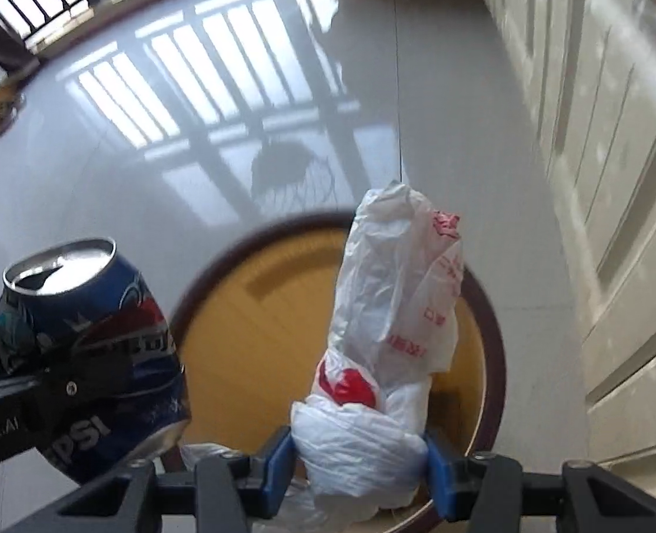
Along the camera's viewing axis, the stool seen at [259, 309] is 37.9 centimeters out.
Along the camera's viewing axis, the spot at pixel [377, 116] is 74.0 centimeters out.
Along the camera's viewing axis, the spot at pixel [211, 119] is 89.1 centimeters out.
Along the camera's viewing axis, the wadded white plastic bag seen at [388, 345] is 13.8 centimeters out.
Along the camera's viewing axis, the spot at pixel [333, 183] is 68.7 centimeters out.
